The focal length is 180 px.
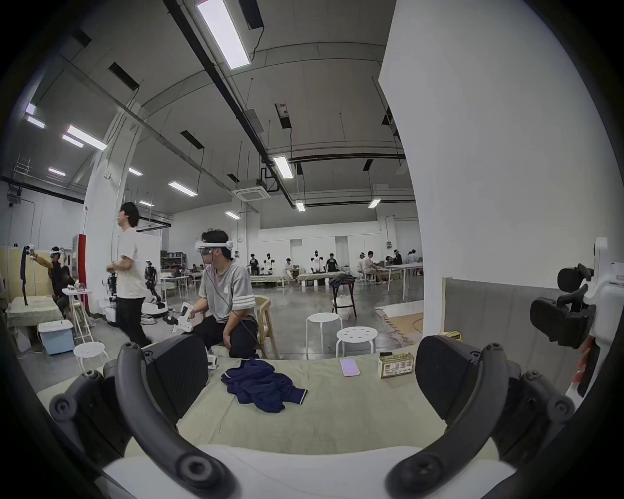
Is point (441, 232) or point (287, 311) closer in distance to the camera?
point (441, 232)

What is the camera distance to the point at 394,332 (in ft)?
6.923

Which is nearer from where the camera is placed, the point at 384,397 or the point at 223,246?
the point at 384,397

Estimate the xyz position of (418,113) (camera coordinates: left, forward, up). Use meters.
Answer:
(-0.825, 1.019, 1.059)

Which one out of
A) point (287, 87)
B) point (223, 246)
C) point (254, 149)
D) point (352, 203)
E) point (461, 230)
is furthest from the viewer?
point (352, 203)

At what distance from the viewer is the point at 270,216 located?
887.8 centimetres

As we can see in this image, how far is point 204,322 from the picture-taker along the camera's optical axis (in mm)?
1184

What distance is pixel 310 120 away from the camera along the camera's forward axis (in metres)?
4.882

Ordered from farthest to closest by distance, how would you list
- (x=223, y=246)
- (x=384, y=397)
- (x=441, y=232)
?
(x=223, y=246) > (x=441, y=232) > (x=384, y=397)

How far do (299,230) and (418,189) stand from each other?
7.515 metres

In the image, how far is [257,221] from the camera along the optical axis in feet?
29.156

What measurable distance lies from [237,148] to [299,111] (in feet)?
9.056

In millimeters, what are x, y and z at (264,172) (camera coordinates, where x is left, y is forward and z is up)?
(1549, 5524, 2498)

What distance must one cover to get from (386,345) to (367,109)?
19.327ft

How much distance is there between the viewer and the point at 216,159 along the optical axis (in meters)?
6.242

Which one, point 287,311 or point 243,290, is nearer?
point 243,290

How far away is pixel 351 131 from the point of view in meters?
5.431

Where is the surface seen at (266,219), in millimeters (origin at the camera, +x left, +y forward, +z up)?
(2288, 8878, 1522)

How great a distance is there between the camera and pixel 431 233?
3.963 ft

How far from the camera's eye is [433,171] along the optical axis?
41.67 inches

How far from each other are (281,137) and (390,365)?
6.818m

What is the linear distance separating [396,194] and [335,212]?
11.466 ft

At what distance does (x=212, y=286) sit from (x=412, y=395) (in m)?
1.415
